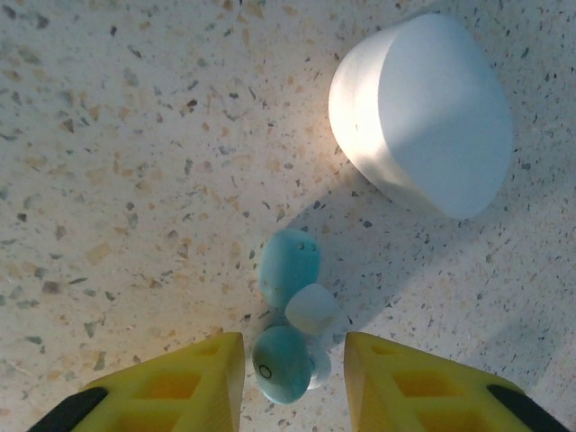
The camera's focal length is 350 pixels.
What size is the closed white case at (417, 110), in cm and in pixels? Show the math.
Physical size: about 5.7 cm
Opposite edges: (378, 32), (470, 217)
Size in the image = sqrt((470 - 378)^2 + (217 - 32)^2) = 207 px
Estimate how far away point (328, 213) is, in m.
0.11
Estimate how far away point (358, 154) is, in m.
0.09
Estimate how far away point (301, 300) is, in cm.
8.5
